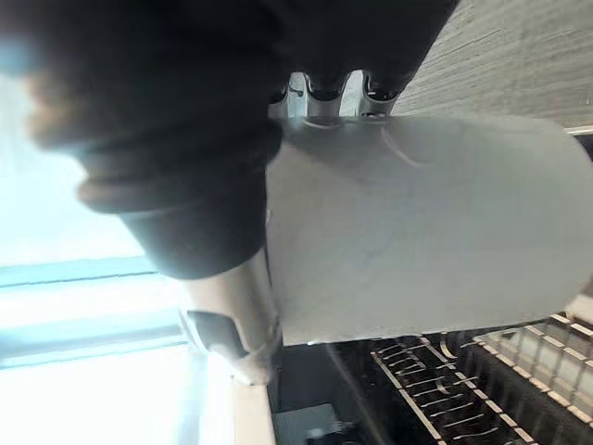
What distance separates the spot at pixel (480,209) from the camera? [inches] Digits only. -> 3.3
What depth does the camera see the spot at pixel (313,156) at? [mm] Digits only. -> 82
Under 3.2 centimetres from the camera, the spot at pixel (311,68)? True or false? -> False.
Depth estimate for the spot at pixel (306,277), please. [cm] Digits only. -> 8.2
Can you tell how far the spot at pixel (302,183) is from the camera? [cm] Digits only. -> 8.0
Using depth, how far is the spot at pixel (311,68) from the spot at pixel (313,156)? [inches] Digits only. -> 0.9
